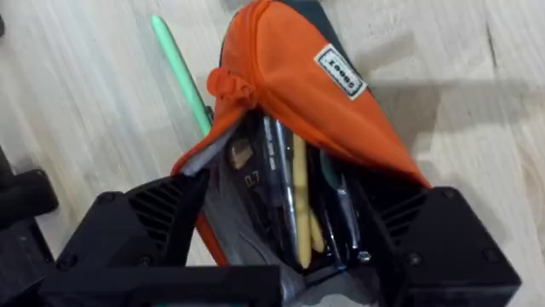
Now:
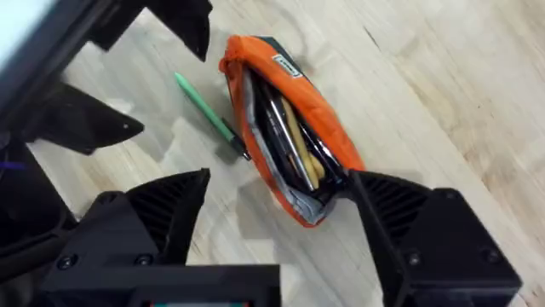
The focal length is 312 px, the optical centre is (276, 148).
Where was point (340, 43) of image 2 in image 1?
[429, 42]
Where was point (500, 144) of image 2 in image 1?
out of view
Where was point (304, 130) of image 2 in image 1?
[315, 179]
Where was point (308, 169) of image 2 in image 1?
[301, 235]
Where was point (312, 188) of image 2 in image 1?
[298, 263]
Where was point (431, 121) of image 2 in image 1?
[525, 218]
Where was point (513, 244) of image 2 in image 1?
out of view
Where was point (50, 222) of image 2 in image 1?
out of view
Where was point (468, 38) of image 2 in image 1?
out of view
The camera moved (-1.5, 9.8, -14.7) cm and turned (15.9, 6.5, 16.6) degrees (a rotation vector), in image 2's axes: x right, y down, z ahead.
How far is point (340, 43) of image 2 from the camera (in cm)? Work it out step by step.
Same point in image 1: (429, 42)
Lens distortion: small
Corrected for the turn = (429, 42) rotated by (-15.9, -6.5, -16.6) degrees = (359, 104)
Disparity in y = 104 - 43 = 61 px
Pixels from centre = 104 - 148 = -44 px
Depth = (focal length × move down - pixels from centre × move ahead) / disparity = (312 × 9.8 - (-44) × (-14.7)) / 61 = (3057.6 - 646.8) / 61 = 2410.8 / 61 = 39.5 cm
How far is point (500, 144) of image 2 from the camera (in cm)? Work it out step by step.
Same point in image 1: out of view, so can't triangulate
Estimated depth ≈ 37.4 cm
